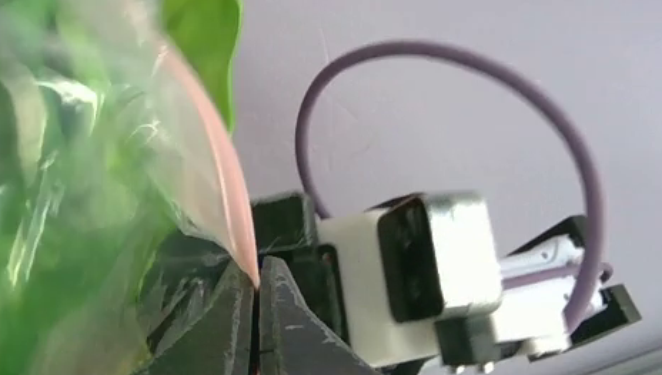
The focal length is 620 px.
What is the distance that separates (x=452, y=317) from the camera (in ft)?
0.700

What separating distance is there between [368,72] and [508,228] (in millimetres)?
271

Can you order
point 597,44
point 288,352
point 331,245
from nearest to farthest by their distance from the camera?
point 288,352, point 331,245, point 597,44

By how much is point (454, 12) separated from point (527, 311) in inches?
24.35

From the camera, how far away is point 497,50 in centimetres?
77.4

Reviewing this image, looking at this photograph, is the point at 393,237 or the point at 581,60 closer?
the point at 393,237

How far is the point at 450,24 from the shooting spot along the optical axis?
0.780 meters

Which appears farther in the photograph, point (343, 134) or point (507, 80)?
point (343, 134)

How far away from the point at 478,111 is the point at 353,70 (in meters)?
0.167

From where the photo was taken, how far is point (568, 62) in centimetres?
76.0

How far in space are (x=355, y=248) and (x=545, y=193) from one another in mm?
621

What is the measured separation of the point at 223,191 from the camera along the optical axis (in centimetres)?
14.5

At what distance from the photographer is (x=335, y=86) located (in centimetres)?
82.3

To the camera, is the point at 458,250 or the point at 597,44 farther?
the point at 597,44

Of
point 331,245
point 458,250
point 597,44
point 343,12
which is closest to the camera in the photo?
point 458,250

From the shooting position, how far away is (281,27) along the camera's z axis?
0.820 meters

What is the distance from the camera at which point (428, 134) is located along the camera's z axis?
814 mm

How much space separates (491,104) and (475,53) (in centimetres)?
6.6

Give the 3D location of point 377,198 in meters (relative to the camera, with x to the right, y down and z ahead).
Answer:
(0.060, 0.016, 0.844)

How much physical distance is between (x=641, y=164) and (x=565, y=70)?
0.143m

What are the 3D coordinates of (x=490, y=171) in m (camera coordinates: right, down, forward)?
(0.200, -0.020, 0.810)

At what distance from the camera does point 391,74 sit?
80.7 centimetres

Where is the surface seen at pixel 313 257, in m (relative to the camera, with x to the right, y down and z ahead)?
(-0.007, 0.026, 0.230)
